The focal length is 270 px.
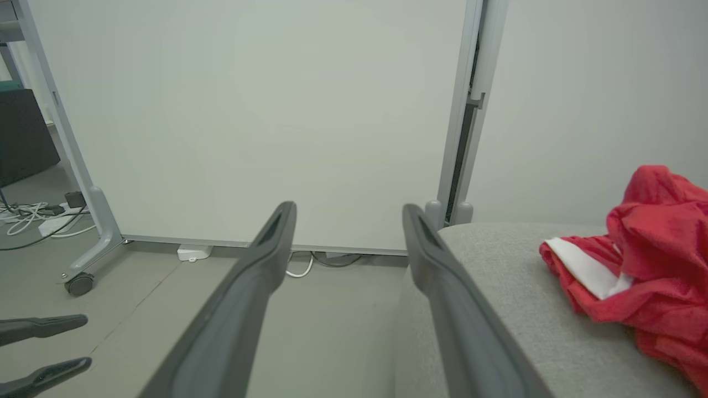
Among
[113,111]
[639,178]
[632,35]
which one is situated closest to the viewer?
[639,178]

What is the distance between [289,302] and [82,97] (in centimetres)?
72.9

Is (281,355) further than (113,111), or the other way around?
(113,111)

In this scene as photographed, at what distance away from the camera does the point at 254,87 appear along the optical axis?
0.598m

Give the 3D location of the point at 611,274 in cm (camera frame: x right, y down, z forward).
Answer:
(21.7, 6.4, 21.5)

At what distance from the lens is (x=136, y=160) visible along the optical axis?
70.8 centimetres

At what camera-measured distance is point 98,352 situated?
0.567 m

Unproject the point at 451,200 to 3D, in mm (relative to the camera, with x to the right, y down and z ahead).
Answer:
(263, 9, 707)

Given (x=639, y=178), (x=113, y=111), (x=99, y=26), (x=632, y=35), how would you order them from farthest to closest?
(x=113, y=111)
(x=99, y=26)
(x=632, y=35)
(x=639, y=178)

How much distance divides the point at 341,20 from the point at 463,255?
1.601ft

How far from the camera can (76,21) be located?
561mm

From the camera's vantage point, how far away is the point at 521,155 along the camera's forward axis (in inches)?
24.12

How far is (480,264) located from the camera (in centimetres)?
31.2

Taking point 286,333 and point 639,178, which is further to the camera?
point 286,333

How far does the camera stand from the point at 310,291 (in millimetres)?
735

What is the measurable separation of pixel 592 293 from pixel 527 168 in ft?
1.607

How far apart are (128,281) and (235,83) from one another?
64.7cm

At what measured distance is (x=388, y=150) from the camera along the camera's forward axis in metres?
0.638

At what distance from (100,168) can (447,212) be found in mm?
961

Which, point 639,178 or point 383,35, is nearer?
point 639,178

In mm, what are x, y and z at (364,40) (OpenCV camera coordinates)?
(27, -316, 539)

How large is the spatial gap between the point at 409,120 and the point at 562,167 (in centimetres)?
37.8

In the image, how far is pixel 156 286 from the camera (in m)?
0.745
